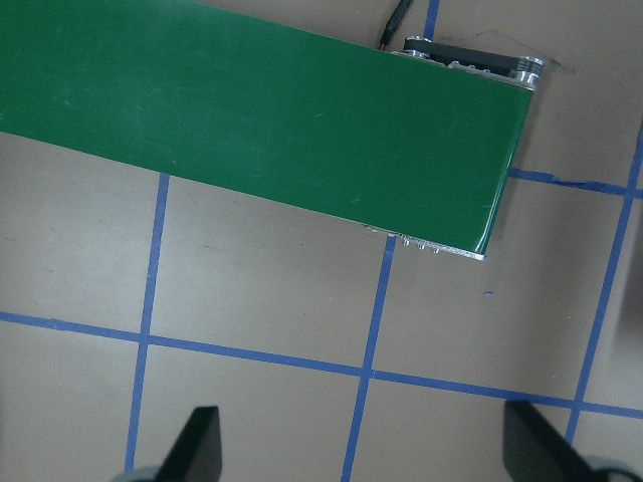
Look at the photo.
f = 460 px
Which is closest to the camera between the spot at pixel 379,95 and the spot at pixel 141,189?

spot at pixel 379,95

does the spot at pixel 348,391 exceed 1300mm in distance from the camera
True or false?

false

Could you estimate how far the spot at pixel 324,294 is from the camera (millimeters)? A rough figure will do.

499

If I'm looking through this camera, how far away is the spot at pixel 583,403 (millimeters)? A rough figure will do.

516

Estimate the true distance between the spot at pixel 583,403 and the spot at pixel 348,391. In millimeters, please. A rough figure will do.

263

